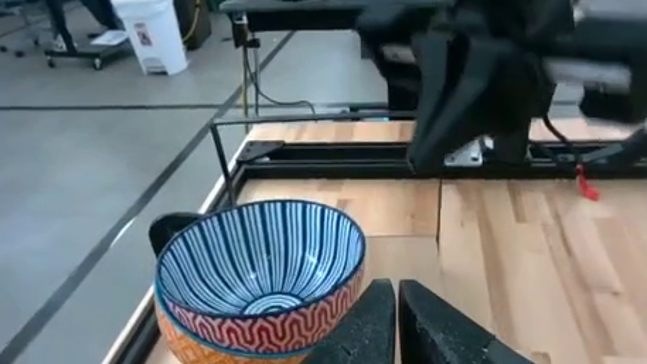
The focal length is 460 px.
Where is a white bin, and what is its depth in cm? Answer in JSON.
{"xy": [159, 30], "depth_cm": 341.2}
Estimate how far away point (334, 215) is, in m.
0.295
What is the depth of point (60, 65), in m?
3.980
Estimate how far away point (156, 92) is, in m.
3.345
